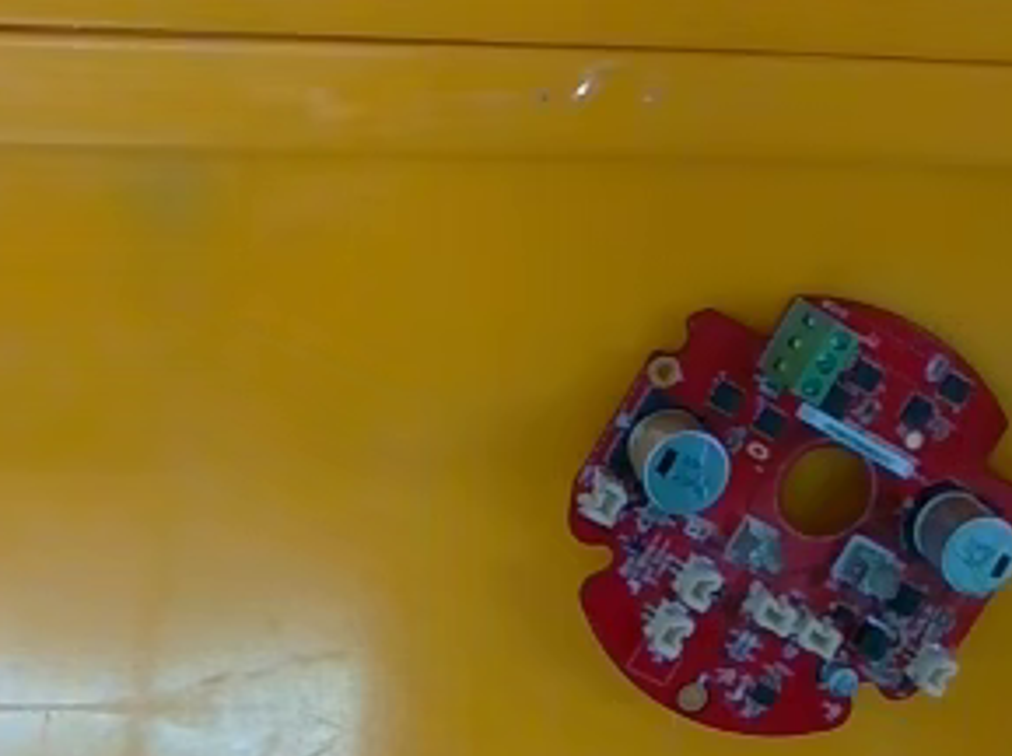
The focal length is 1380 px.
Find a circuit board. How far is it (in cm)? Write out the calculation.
Pixel: (702, 579)
Edge pixels: (684, 713), (912, 323)
Size in pixels = √((912 − 684)² + (713 − 323)²) = 452 px
Physical size ≈ 9.1 cm
Distance = focal length × physical size / size in pixels = 1380 × 9.1 / 452 = 27.8 cm
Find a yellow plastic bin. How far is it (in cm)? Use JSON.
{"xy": [183, 348], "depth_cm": 26.0}
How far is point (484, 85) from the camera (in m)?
0.184
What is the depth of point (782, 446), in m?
0.270
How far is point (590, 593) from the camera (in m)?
0.271
